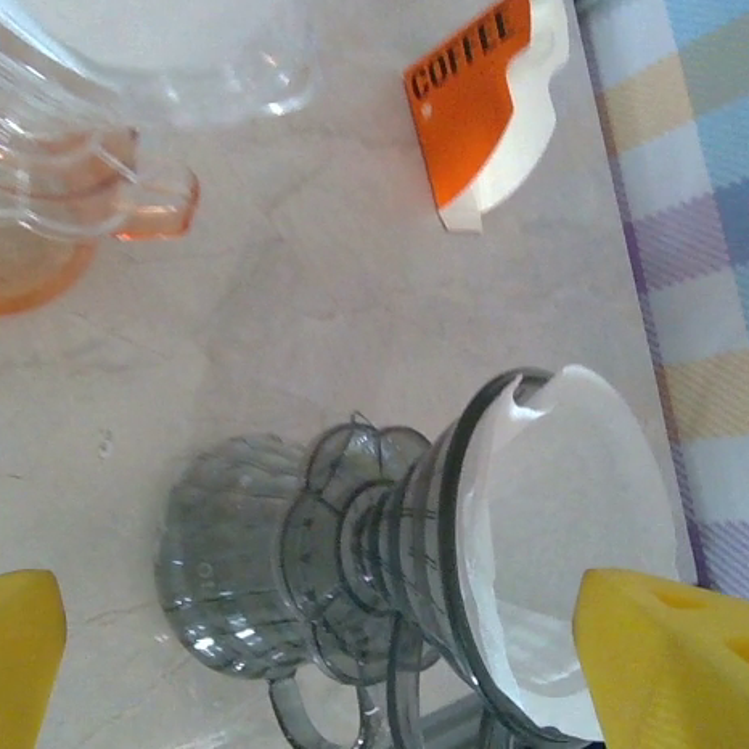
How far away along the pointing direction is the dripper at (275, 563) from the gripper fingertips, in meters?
0.095 m

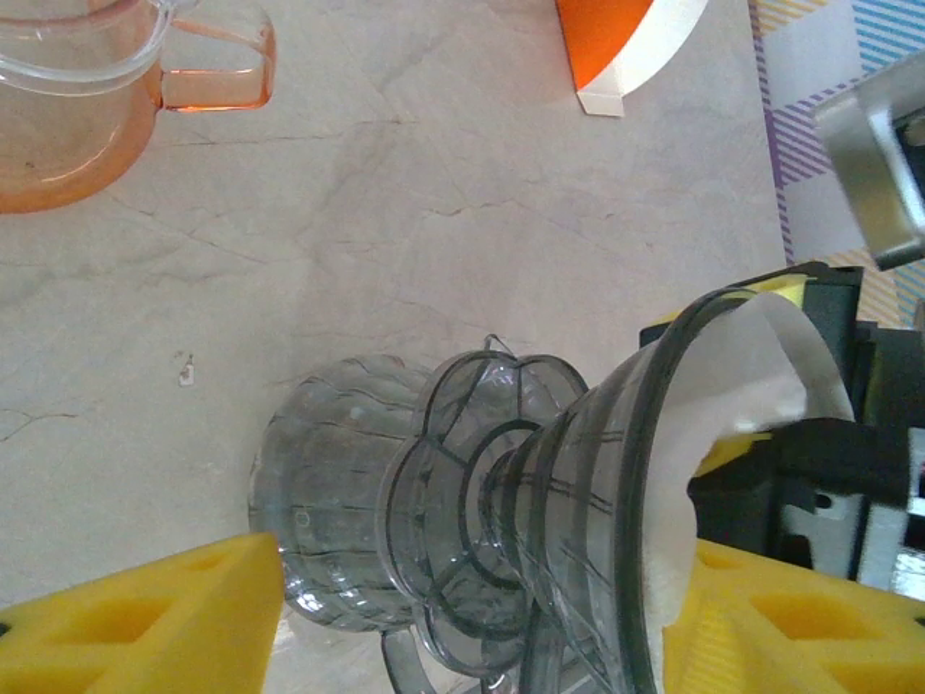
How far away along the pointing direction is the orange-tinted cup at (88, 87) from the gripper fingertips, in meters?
0.063 m

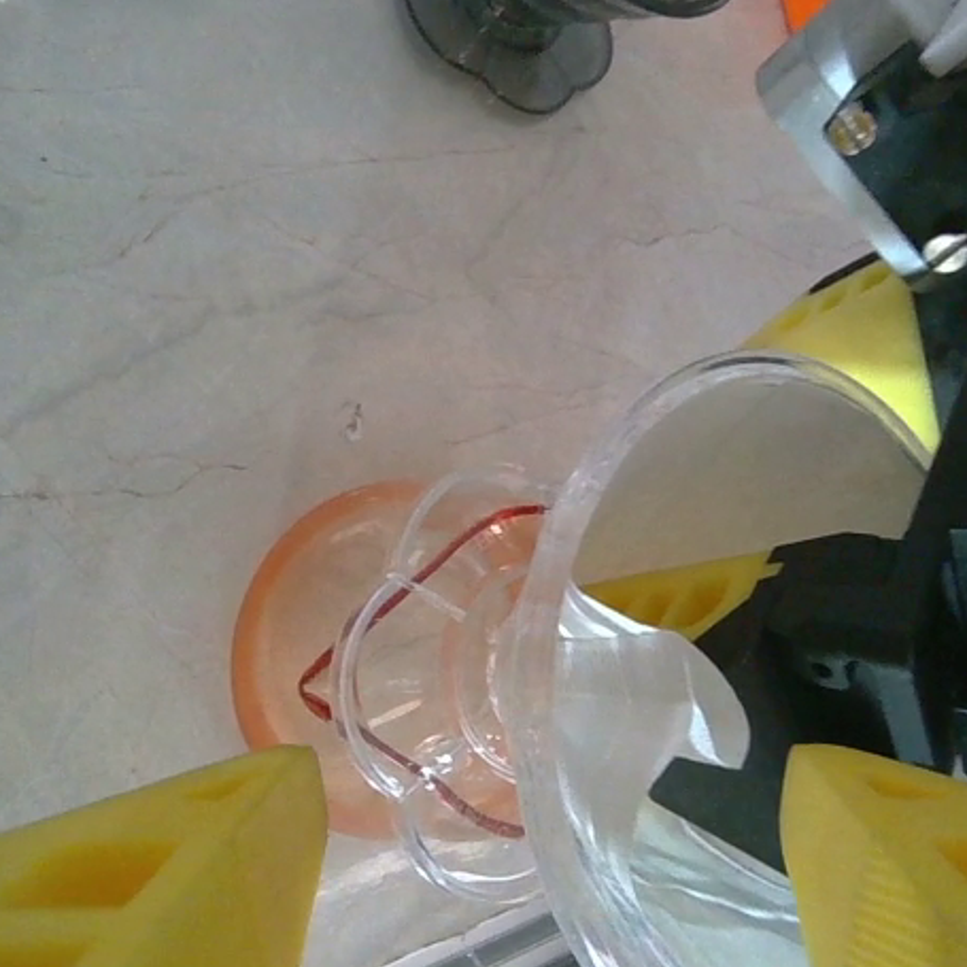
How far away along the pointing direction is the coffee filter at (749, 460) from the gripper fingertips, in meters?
0.064 m

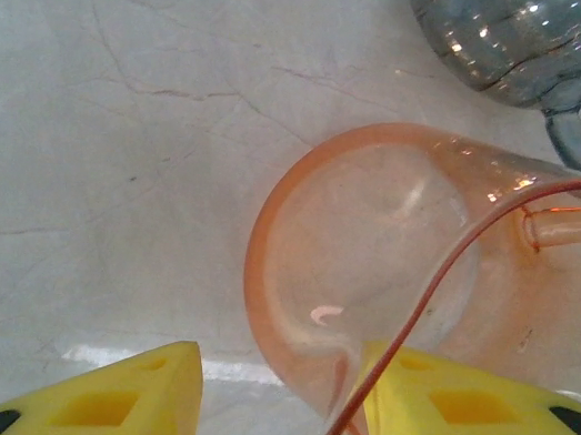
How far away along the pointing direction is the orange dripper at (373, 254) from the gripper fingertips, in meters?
0.073 m

